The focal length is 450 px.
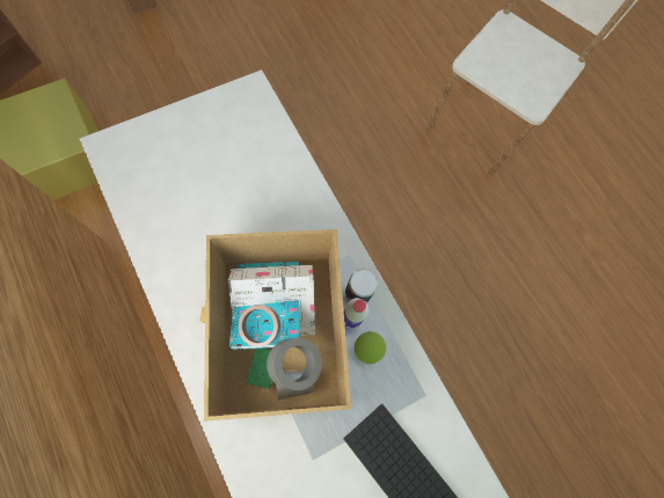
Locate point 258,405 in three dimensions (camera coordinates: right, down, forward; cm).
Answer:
(-18.3, 39.4, 111.6)

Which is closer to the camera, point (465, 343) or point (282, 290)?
point (282, 290)

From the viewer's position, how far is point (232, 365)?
1142mm

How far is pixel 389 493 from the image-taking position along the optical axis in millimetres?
1061

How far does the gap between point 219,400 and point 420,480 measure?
52.0 cm

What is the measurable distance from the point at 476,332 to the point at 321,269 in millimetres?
1016

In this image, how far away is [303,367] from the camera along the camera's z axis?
1.15 meters

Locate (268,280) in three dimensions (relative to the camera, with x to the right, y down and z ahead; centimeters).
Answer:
(-15.2, 7.6, 106.0)

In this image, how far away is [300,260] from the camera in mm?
1231

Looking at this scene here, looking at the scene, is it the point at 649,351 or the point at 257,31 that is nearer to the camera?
the point at 649,351

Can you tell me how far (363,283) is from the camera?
1122 mm

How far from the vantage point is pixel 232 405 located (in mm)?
1112

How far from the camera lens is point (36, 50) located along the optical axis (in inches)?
88.83

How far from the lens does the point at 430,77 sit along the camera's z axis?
2.36m

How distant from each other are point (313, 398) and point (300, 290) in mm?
287

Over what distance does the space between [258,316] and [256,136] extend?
0.59 meters
